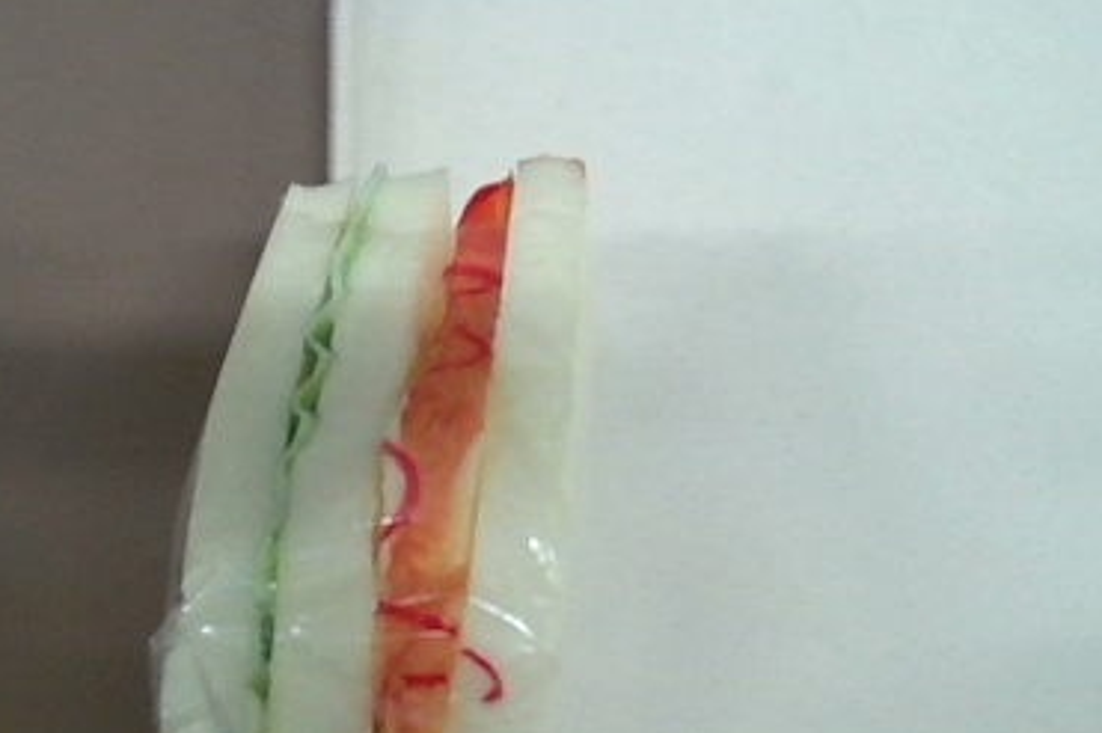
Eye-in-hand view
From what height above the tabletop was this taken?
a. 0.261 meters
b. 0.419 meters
a
